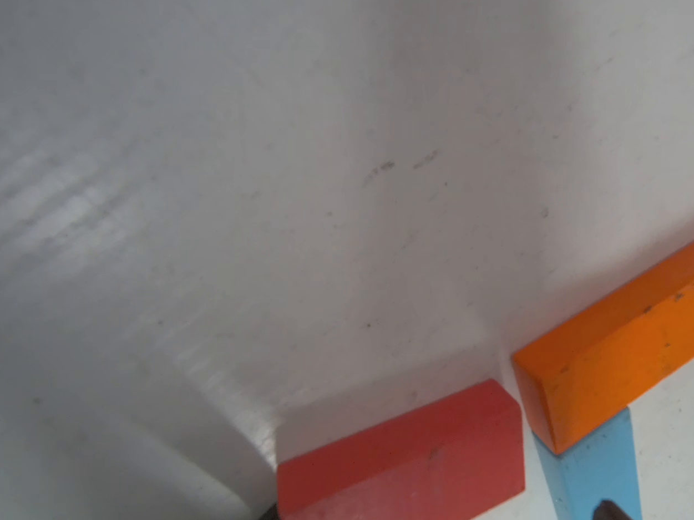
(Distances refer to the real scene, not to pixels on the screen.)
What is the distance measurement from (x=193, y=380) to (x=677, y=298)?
12.5cm

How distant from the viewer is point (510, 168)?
0.084 meters

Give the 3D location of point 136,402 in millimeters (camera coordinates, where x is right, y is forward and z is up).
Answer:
(-40, 81, -27)

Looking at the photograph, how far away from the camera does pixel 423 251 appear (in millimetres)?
85

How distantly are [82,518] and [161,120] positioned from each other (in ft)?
0.251

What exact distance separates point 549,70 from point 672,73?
0.039 meters

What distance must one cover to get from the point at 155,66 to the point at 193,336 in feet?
0.144

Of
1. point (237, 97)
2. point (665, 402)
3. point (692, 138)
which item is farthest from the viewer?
point (665, 402)

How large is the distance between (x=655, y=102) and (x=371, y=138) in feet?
0.253

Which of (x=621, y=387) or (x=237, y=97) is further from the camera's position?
(x=621, y=387)

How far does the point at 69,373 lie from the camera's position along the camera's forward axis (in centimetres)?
7.7

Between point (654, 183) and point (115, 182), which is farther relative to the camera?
point (654, 183)

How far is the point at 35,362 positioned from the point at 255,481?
0.048 metres

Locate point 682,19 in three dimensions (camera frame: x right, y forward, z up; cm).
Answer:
(8.3, 8.3, 5.7)

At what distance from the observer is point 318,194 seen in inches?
3.05

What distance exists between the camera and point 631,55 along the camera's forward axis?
0.083 metres

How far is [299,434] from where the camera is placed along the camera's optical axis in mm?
91

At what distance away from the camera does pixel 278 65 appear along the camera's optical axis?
0.234 ft

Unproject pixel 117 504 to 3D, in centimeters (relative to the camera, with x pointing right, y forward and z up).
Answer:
(-4.7, 8.6, -4.9)

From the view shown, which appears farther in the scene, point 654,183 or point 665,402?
point 665,402

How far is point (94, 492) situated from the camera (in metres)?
0.084

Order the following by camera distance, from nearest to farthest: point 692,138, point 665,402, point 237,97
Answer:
point 237,97
point 692,138
point 665,402

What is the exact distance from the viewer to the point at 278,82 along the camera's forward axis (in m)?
0.072
